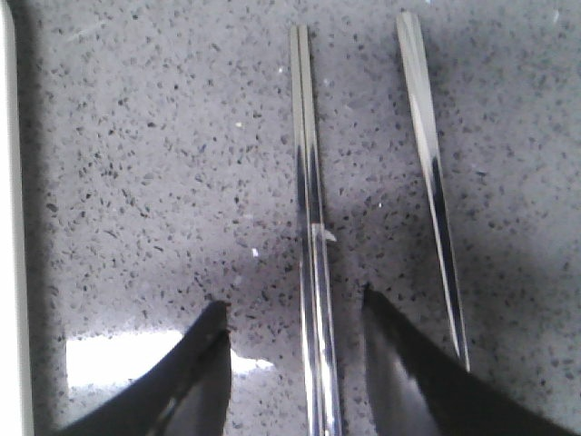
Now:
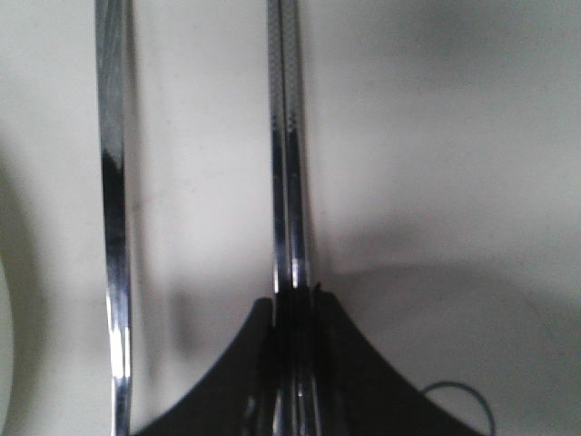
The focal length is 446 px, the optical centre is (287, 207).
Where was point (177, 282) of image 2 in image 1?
out of view
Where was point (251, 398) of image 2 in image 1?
on the gripper
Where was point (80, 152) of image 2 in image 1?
out of view
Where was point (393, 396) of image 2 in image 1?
on the gripper
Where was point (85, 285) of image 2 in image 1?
out of view
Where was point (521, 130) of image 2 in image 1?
out of view
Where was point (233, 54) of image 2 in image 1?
out of view
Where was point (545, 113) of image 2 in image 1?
out of view
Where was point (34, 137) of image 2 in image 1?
out of view
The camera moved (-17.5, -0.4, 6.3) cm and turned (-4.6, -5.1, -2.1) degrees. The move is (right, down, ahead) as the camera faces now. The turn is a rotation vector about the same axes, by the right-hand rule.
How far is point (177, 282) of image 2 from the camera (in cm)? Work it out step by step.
In image 1: out of view, so can't triangulate
Estimated depth ~ 13.2 cm
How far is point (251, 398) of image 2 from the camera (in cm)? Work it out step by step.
In image 1: it moves with the camera, so can't triangulate
Estimated depth ~ 7.2 cm
